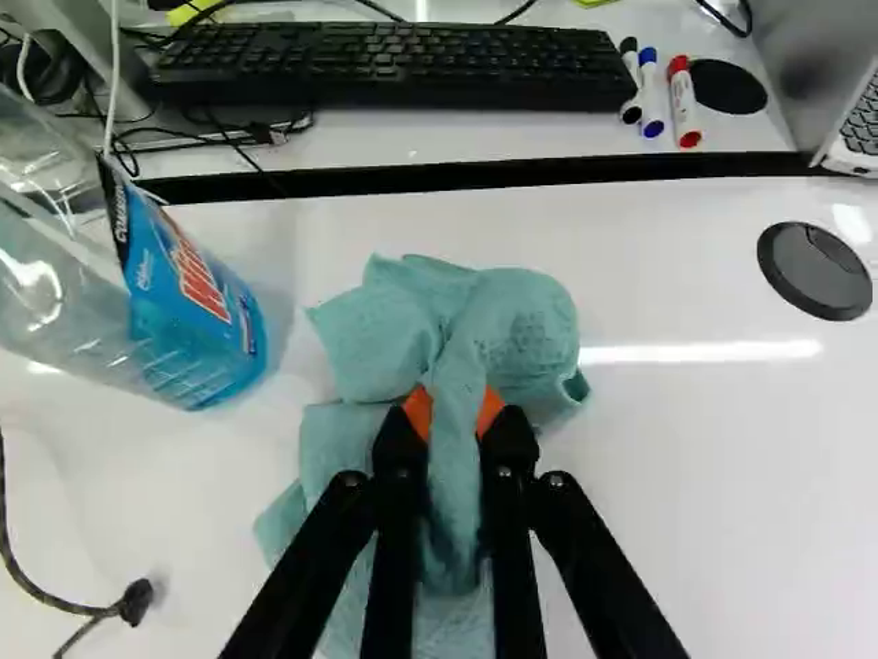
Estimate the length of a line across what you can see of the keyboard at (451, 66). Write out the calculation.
True size ≈ 42.6 cm
Edge pixels: (157, 60), (626, 70)
Size in pixels = √((626 − 157)² + (70 − 60)²) = 469 px
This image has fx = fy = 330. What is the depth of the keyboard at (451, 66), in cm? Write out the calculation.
Distance = focal length × true size / size in pixels = 330 × 42.6 / 469 = 30.0 cm
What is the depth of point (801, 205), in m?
0.272
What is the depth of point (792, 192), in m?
0.277
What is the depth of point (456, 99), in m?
0.293
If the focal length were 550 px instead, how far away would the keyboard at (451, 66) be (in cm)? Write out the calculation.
Distance = focal length × true size / size in pixels = 550 × 42.6 / 469 = 50.0 cm
